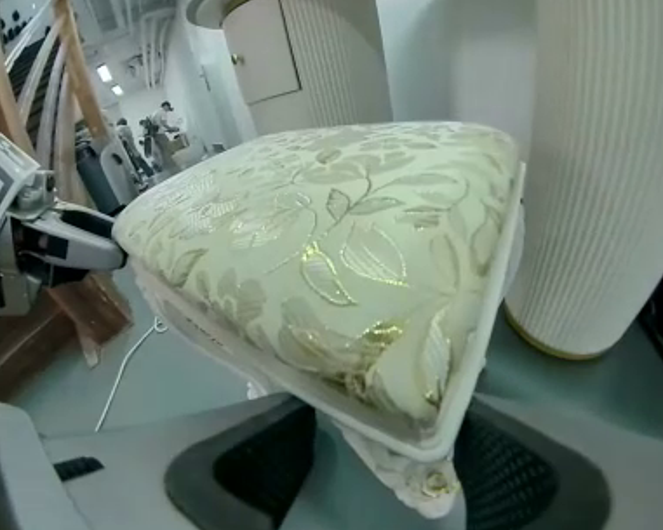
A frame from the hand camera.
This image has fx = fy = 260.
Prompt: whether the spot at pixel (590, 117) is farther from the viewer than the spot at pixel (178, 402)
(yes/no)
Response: No.

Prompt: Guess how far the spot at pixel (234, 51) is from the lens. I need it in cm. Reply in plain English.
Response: Around 52.7 centimetres.

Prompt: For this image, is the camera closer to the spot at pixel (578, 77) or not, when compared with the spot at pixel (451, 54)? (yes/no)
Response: Yes.

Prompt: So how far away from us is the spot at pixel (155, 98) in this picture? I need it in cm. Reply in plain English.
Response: It's roughly 512.6 centimetres from the lens.

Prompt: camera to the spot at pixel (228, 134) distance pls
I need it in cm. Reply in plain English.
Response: Maybe 295.6 centimetres.

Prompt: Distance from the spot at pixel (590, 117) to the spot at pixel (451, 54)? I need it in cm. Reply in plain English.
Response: Roughly 65.5 centimetres.

